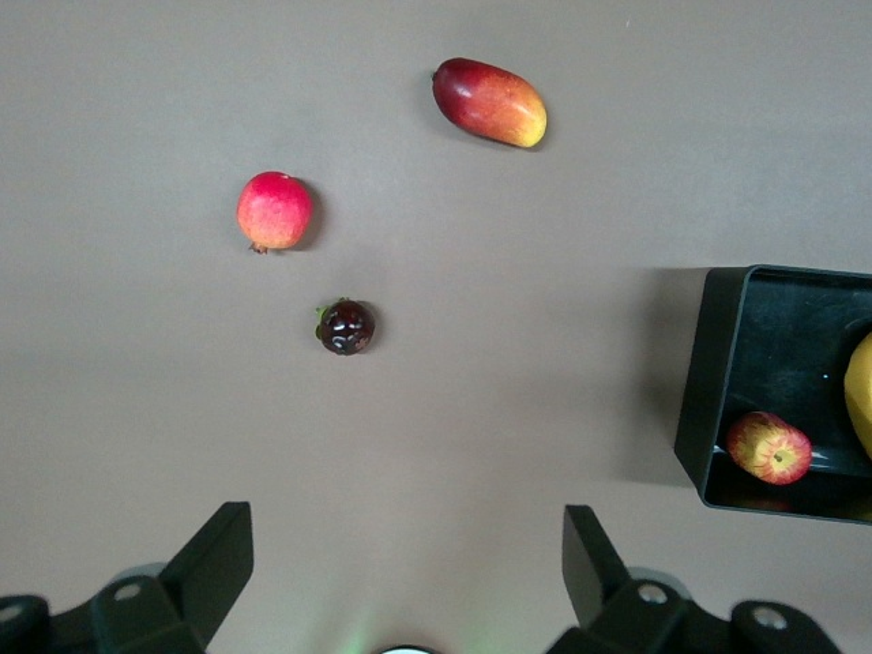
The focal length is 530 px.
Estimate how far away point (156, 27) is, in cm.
56.3
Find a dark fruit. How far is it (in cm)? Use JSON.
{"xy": [346, 327], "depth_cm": 56.1}
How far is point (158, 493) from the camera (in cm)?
67.1
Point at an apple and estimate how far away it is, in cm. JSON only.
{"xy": [765, 446], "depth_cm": 54.4}
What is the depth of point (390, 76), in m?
0.56
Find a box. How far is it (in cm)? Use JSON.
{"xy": [780, 330], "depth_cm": 58.3}
